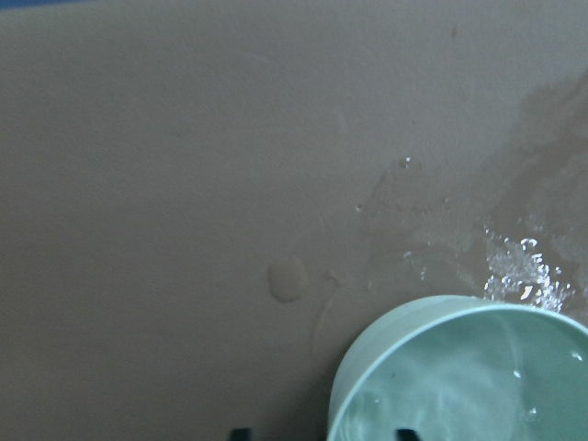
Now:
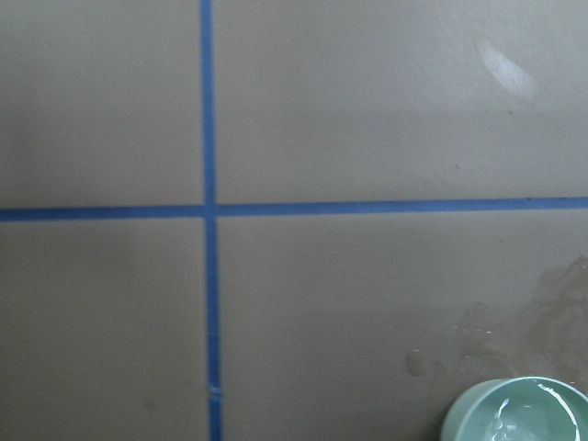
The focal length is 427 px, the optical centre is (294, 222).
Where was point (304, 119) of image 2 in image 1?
out of view
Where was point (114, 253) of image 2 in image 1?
out of view
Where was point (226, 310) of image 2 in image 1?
out of view
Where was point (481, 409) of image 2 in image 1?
[403, 346]
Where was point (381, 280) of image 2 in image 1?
[209, 134]
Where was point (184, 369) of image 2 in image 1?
out of view
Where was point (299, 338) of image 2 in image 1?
[56, 259]
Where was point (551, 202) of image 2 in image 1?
out of view
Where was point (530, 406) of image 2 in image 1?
[489, 334]
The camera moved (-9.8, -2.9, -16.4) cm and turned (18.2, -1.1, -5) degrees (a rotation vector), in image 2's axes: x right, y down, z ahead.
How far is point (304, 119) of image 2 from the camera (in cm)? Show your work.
In image 1: out of view, so can't triangulate
Depth by eye ≈ 34.8 cm
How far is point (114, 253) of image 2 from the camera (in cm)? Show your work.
In image 1: out of view, so can't triangulate
Depth by eye ≈ 31.9 cm
